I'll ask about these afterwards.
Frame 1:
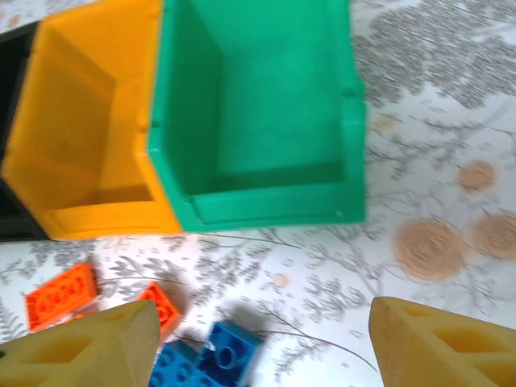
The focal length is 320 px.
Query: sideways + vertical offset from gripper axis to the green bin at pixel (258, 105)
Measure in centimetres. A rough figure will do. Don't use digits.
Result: zero centimetres left, three centimetres up
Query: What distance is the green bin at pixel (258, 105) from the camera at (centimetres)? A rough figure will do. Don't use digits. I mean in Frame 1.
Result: twenty-six centimetres
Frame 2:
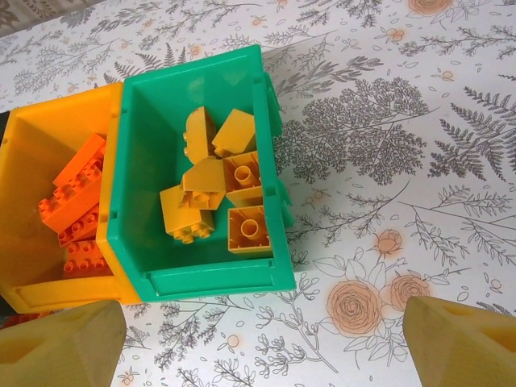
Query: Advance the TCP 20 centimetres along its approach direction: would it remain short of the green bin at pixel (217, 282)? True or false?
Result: false
